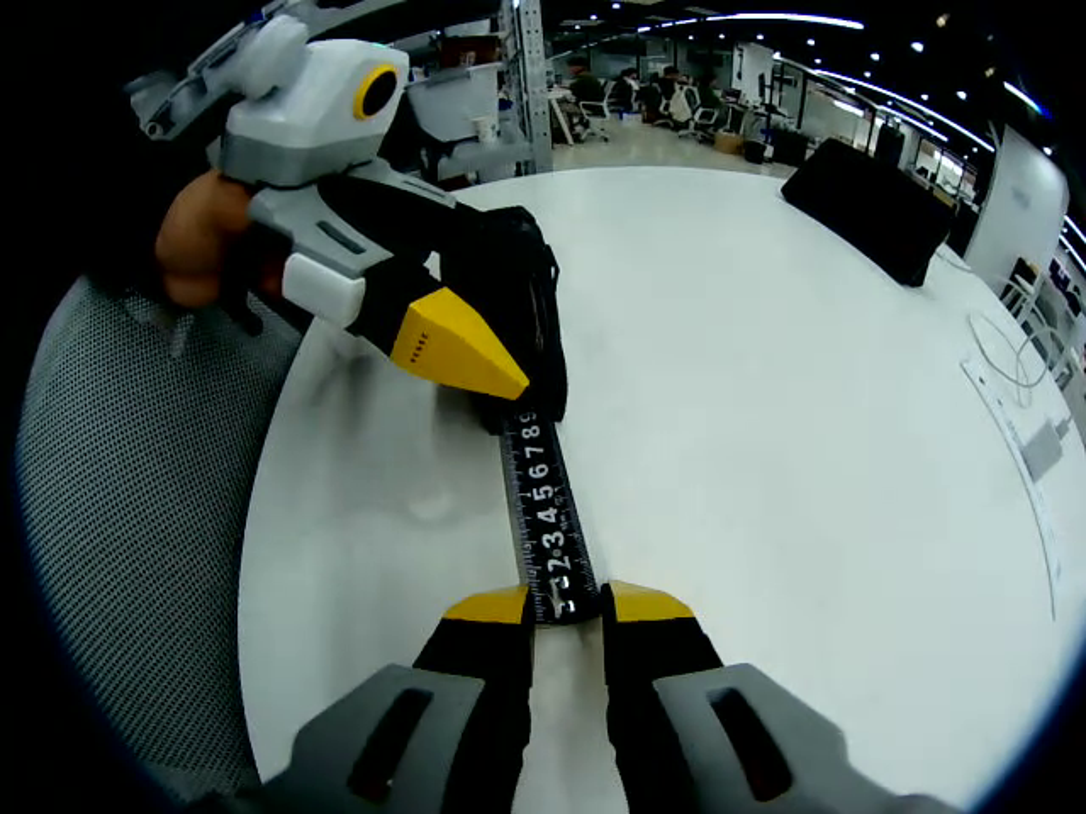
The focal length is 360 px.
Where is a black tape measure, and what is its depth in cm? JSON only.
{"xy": [555, 567], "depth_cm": 11.6}
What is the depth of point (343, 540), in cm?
14.0
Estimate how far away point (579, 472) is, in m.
0.154
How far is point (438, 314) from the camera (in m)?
0.113
